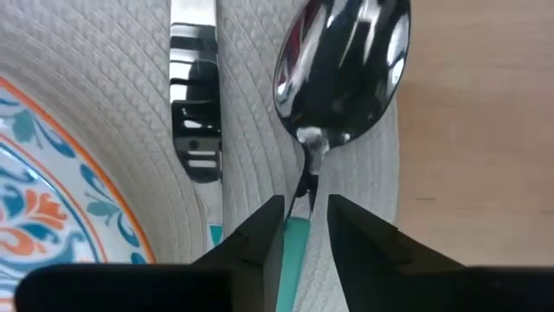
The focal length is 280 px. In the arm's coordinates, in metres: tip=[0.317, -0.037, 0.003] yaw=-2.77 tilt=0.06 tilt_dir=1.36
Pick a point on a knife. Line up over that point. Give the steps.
Knife: pixel (192, 87)
Going straight down, the gripper lands at: (305, 204)
Error right in the image: about -0.039 m
Error up in the image: about 0.045 m
Image right, in the arm's axes = (cos(yaw), sin(yaw)) = (cos(-2.77), sin(-2.77)) = (-0.932, -0.363)
Image up, in the arm's axes = (-sin(yaw), cos(yaw)) = (0.363, -0.932)
Move = error right * image right + error up * image up = -0.039 * (-0.932, -0.363) + 0.045 * (0.363, -0.932) = (0.053, -0.028) m
Goal = tip + move = (0.317, -0.037) + (0.053, -0.028) = (0.370, -0.065) m
Length of the move = sqrt(0.053^2 + (-0.028)^2) = 0.060 m
Lined up before moving (within 0.02 m)? 0.060 >= 0.02, so no
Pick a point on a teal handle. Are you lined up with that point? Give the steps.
Teal handle: pixel (294, 243)
Going straight down, the gripper lands at: (305, 204)
Error right in the image: about -0.003 m
Error up in the image: about -0.017 m
Image right, in the arm's axes = (cos(yaw), sin(yaw)) = (cos(-2.77), sin(-2.77)) = (-0.932, -0.363)
Image up, in the arm's axes = (-sin(yaw), cos(yaw)) = (0.363, -0.932)
Move = error right * image right + error up * image up = -0.003 * (-0.932, -0.363) + (-0.017) * (0.363, -0.932) = (-0.003, 0.017) m
Goal = tip + move = (0.317, -0.037) + (-0.003, 0.017) = (0.314, -0.020) m
Length of the move = sqrt((-0.003)^2 + 0.017^2) = 0.017 m
Lined up (within 0.02 m)? 0.017 < 0.02, so yes
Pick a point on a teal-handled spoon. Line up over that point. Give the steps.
Teal-handled spoon: pixel (341, 60)
Going straight down, the gripper lands at: (305, 204)
Error right in the image: about 0.008 m
Error up in the image: about 0.055 m
Image right, in the arm's axes = (cos(yaw), sin(yaw)) = (cos(-2.77), sin(-2.77)) = (-0.932, -0.363)
Image up, in the arm's axes = (-sin(yaw), cos(yaw)) = (0.363, -0.932)
Move = error right * image right + error up * image up = 0.008 * (-0.932, -0.363) + 0.055 * (0.363, -0.932) = (0.013, -0.054) m
Goal = tip + move = (0.317, -0.037) + (0.013, -0.054) = (0.330, -0.091) m
Length of the move = sqrt(0.013^2 + (-0.054)^2) = 0.056 m
Lined up before moving (within 0.02 m)? 0.056 >= 0.02, so no
